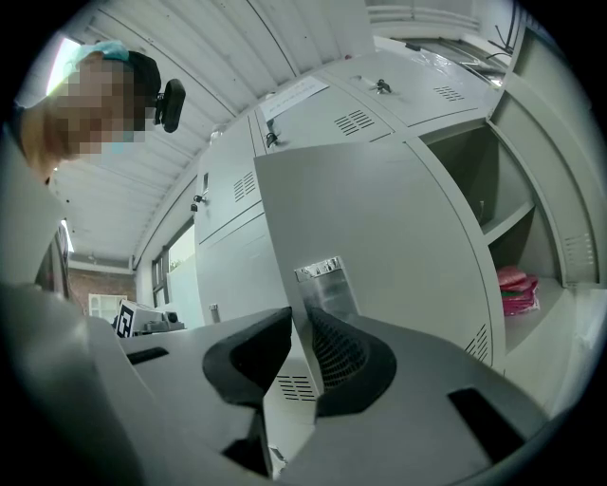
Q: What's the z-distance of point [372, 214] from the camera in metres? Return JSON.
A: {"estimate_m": 0.146}
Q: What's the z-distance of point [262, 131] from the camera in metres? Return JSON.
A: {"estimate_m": 0.349}
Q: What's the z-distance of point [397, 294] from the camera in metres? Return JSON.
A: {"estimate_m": 0.131}
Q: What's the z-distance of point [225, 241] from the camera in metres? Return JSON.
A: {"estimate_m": 0.322}
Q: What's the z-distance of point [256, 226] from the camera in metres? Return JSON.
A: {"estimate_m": 0.287}
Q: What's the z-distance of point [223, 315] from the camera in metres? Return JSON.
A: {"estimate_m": 0.290}
